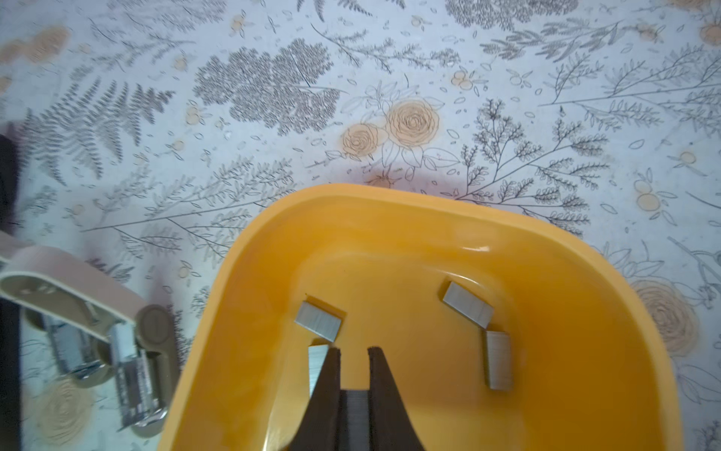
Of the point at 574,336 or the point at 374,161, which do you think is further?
the point at 374,161

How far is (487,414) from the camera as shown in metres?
0.14

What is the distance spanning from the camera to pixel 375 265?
0.527 feet

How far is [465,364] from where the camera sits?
0.464 feet

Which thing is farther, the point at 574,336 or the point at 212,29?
the point at 212,29

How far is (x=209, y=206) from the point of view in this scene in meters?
0.19

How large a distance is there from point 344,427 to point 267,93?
21.8 cm

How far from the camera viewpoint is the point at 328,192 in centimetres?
10.8

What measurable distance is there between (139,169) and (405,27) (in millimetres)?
245

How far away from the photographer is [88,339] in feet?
0.50

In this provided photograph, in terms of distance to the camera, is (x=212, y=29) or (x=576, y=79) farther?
(x=212, y=29)

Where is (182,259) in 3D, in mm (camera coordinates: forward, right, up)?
(178, -122, -27)

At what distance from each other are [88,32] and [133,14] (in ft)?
0.15

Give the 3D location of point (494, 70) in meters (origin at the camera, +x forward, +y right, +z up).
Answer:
(0.197, 0.108, 0.108)

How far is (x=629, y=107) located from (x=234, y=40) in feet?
1.04

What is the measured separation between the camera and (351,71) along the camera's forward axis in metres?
0.21

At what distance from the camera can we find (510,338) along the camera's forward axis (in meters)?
0.14

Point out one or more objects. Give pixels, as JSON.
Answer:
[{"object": "shallow yellow plastic tray", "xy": [390, 193]}]
